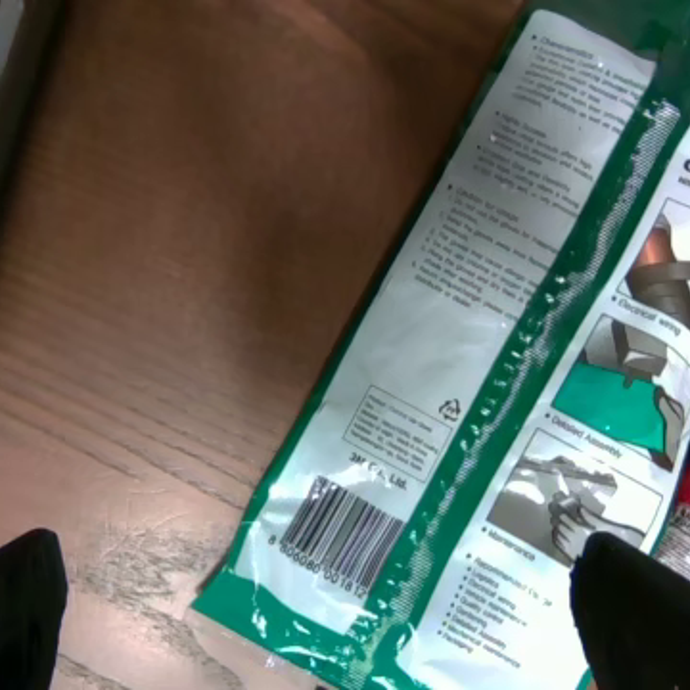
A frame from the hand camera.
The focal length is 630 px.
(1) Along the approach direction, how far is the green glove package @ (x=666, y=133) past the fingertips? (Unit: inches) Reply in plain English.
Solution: The fingertips would draw even with the green glove package @ (x=666, y=133) after a forward move of 6.5 inches.
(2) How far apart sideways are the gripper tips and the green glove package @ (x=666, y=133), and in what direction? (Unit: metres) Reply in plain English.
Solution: With respect to the gripper tips, the lateral displacement of the green glove package @ (x=666, y=133) is 0.129 metres to the right.
